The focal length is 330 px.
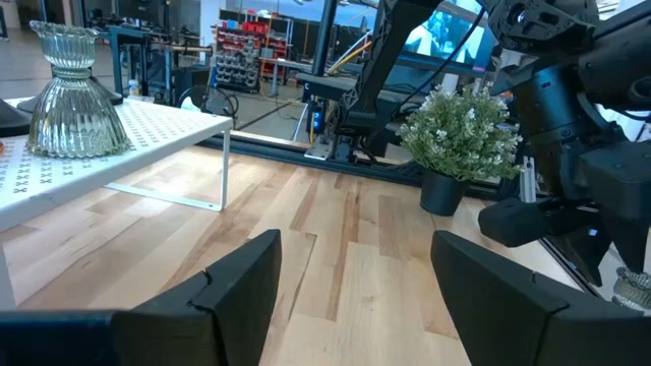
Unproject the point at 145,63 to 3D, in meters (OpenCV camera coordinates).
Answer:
(-1.939, -1.306, 3.471)

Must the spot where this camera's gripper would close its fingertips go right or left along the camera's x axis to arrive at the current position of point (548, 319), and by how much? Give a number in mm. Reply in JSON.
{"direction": "right", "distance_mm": 29}

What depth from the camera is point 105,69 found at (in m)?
3.581

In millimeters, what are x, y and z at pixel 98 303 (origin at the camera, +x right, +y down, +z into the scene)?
(-204, 104, 288)

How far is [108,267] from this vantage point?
33.2 centimetres

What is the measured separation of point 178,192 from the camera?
521 mm

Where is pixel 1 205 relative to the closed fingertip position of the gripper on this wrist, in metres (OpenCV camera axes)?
(-0.189, -0.008, 0.069)

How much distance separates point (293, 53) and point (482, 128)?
12.239 feet

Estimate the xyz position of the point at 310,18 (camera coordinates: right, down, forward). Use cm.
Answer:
(-20.3, -192.4, 376.3)

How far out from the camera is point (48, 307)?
0.276 metres

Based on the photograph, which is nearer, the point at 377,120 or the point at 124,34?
the point at 377,120

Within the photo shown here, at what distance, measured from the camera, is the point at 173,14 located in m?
3.631

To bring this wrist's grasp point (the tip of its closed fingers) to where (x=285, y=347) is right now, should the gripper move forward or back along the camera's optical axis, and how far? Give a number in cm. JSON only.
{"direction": "forward", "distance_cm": 17.0}

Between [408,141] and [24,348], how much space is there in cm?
57.7

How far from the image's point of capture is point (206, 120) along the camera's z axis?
42.0 centimetres

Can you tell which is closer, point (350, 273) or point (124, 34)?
point (350, 273)

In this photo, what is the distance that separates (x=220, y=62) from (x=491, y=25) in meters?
3.967

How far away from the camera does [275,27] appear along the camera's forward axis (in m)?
3.763

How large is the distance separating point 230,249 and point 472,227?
1.365ft

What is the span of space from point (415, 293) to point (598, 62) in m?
0.274

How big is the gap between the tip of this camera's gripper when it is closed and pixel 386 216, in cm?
46.5

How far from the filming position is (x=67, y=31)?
0.776ft

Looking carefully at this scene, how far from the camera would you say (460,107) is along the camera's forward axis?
0.533 m

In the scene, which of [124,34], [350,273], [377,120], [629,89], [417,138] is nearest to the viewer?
[629,89]

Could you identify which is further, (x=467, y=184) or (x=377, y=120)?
(x=377, y=120)

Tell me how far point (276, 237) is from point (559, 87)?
0.986ft

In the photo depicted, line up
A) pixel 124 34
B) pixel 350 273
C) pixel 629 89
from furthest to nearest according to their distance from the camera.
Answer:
pixel 124 34, pixel 350 273, pixel 629 89
